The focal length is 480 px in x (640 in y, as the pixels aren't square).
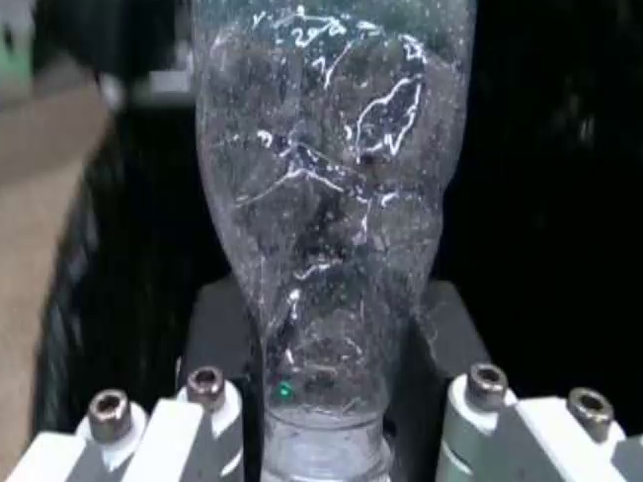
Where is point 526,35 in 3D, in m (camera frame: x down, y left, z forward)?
(-0.063, -0.083, 0.210)

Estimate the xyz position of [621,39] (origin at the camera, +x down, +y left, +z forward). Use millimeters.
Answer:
(-52, -104, 182)

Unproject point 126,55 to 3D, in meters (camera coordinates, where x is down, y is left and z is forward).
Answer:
(-0.050, 0.070, 0.170)

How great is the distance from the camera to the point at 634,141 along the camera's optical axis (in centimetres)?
18.7

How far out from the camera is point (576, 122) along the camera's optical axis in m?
0.203

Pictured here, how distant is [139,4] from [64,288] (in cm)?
8.2

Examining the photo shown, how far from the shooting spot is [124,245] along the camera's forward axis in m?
0.197

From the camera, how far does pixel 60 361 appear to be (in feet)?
0.527

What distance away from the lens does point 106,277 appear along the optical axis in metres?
0.186

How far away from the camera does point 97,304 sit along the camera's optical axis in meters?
0.179

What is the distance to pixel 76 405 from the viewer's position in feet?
0.528

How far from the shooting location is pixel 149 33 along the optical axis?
0.173 meters

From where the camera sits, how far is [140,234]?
20.6 cm
